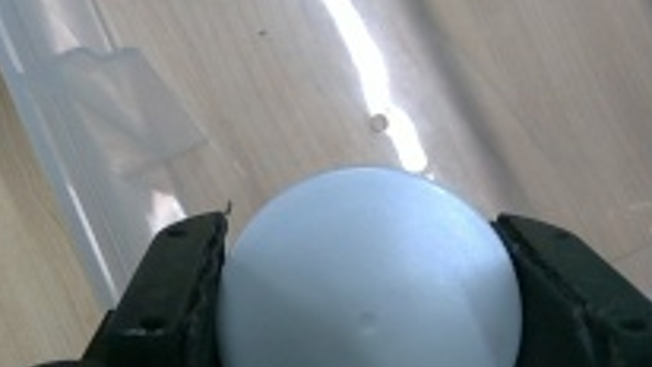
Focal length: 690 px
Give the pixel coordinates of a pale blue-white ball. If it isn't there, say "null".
(365, 314)
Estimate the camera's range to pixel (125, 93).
It's about 0.228 m away.
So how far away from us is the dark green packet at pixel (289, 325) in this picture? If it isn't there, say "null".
null
